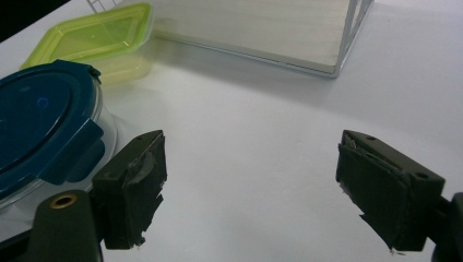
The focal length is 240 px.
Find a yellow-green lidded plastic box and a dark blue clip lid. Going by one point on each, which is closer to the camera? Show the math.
Yellow-green lidded plastic box: at (93, 37), depth ≈ 29.9 cm
Dark blue clip lid: at (40, 122), depth ≈ 18.1 cm
Depths: 18.1 < 29.9
Answer: dark blue clip lid
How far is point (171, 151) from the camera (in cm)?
22.9
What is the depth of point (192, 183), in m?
0.205
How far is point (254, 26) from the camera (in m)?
0.301
